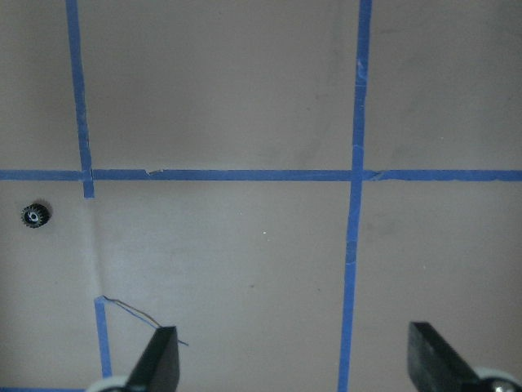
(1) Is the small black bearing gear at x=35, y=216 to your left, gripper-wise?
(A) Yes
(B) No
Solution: (A) Yes
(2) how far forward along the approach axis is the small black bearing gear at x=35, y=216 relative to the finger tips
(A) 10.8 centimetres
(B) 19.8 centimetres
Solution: (B) 19.8 centimetres
